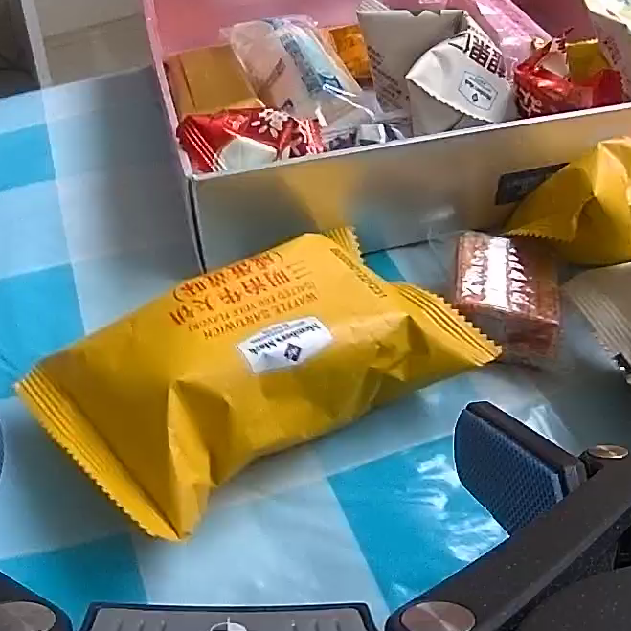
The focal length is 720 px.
Roughly how long would you say the red packet at (227, 141) is? Use a full sentence. At full length, the red packet at (227, 141) measures close to 48 millimeters.
Need depth of the red packet at (227, 141) from the camera. Use a full sentence. The distance from the camera to the red packet at (227, 141) is 234 millimeters.
Tell which is farther away: the pale yellow snack packet at (269, 352) or the box at (408, 192). Use a full sentence. Of the two, the pale yellow snack packet at (269, 352) and the box at (408, 192), the farther is the box.
